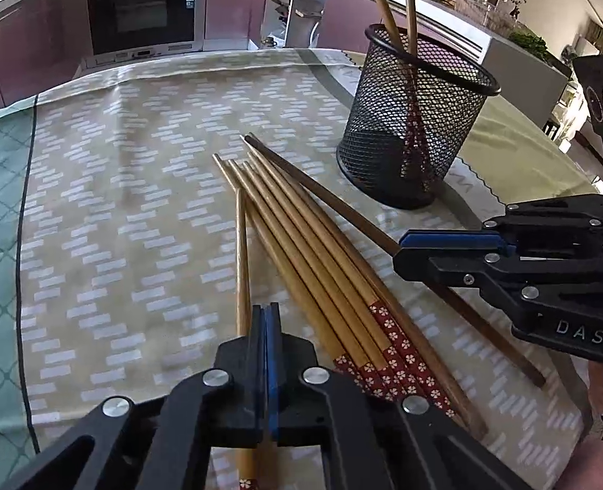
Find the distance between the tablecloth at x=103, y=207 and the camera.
Roughly 6.2 in from the viewpoint.
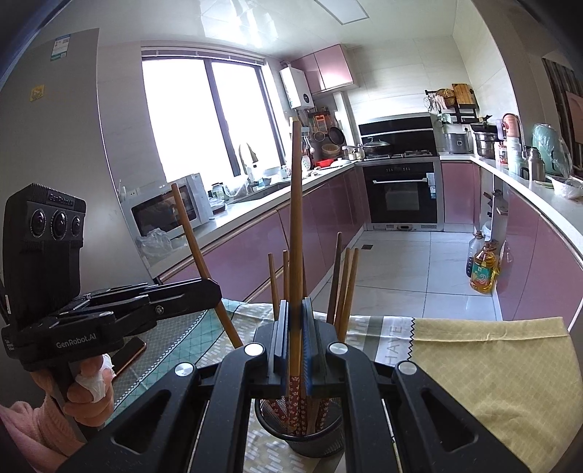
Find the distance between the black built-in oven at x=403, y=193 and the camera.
Roughly 79.4 in from the viewpoint.
